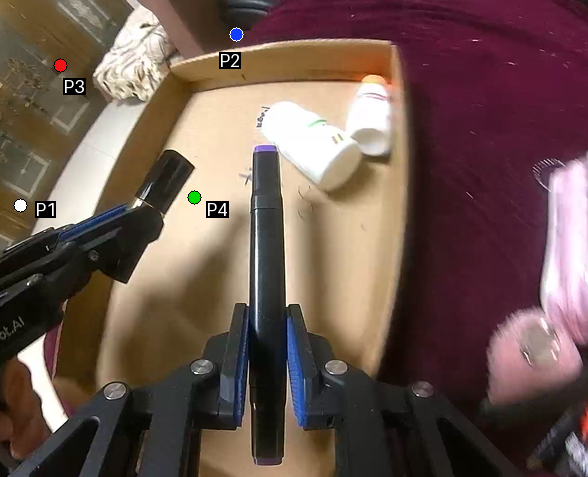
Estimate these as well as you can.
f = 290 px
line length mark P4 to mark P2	49.4 in
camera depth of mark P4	7.6 in
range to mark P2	40.9 in
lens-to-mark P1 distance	69.2 in
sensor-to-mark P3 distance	62.5 in
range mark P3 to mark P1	56.0 in
